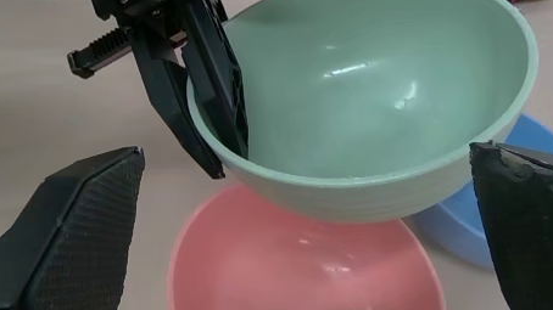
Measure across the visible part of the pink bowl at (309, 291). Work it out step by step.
Real size: about 13.4 cm
Opposite edges: (169, 291), (441, 291)
Size in the image = 441 - 169 = 272 px
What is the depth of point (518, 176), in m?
0.081
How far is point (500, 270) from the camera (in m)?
0.088
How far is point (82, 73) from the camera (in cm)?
23.3
